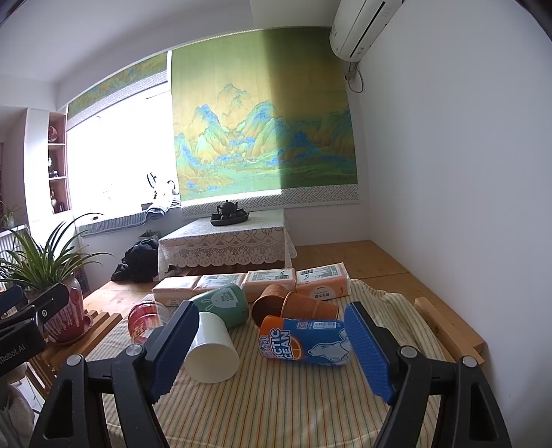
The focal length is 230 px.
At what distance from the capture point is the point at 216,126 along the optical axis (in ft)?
5.614

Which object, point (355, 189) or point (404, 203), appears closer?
point (404, 203)

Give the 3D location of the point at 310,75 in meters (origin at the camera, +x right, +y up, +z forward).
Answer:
(0.283, 1.225, 1.598)

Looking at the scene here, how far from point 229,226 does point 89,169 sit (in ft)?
8.807

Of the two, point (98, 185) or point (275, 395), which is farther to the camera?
point (98, 185)

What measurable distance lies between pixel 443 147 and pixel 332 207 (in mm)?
1116

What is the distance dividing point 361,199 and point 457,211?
108.4 centimetres

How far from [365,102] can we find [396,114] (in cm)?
48.8

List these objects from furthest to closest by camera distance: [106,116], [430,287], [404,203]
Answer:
[106,116] → [404,203] → [430,287]

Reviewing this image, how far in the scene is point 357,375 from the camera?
0.244 metres

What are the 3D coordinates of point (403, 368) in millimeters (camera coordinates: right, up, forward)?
(46, -50, 61)

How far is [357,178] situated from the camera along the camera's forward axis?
1775 mm

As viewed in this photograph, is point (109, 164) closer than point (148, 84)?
No

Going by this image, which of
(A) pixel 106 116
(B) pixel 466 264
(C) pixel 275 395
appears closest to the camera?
(C) pixel 275 395

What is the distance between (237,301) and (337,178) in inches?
62.65

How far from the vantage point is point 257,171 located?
1788mm

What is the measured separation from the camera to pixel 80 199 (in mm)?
2108

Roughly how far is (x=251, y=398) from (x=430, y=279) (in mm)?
1098

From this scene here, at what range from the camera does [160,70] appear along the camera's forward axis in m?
1.579

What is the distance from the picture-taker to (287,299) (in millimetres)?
355

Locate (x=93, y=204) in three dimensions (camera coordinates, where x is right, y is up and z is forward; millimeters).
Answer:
(-2443, 322, 2385)

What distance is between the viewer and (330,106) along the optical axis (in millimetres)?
1653

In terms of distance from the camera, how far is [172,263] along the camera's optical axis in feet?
3.976
